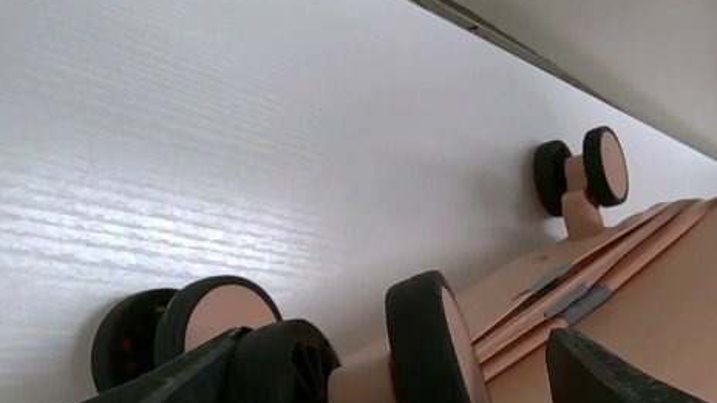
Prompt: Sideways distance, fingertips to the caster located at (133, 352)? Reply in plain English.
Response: Around 10.1 centimetres to the left.

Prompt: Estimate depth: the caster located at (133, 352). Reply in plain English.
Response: The depth is 22.7 centimetres.

